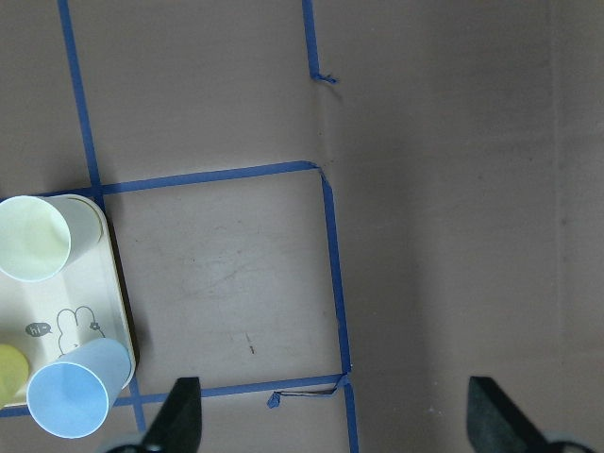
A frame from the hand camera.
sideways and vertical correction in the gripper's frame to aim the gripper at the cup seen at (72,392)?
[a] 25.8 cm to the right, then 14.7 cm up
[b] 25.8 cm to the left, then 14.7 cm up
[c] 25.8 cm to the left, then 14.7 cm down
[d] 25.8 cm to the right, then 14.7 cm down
c
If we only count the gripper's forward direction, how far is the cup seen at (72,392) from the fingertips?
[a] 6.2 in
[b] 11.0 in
b
